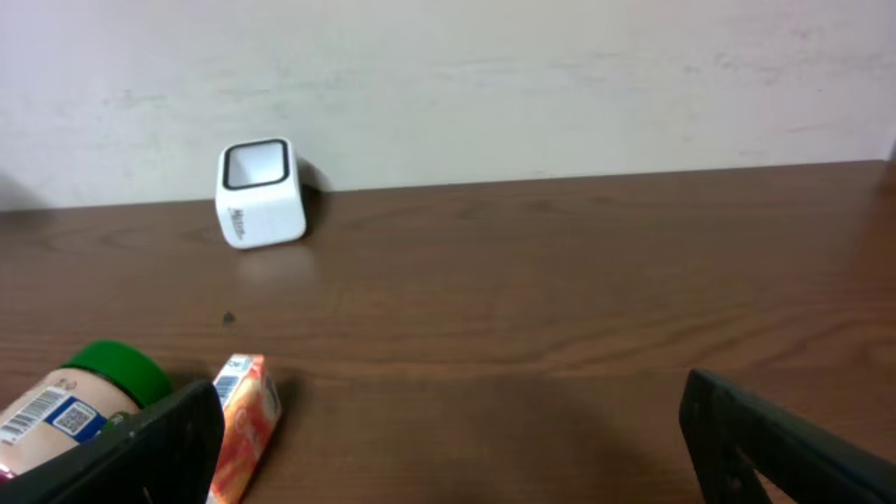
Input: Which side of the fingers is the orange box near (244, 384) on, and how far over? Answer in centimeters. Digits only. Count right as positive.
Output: -11.4
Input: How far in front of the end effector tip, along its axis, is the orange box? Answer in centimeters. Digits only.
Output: 12.9
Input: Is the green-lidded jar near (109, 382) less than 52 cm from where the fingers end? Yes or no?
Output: yes
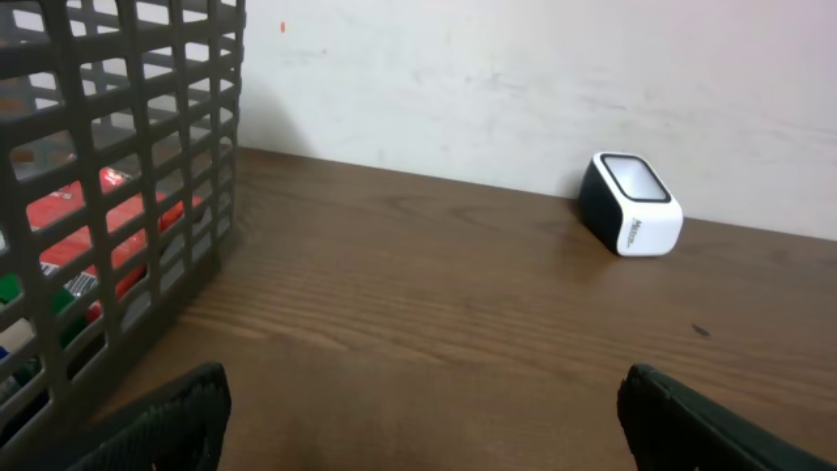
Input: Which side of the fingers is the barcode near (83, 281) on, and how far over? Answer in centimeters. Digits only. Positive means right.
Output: -16.6
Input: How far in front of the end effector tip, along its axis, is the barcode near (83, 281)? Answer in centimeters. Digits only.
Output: 10.4
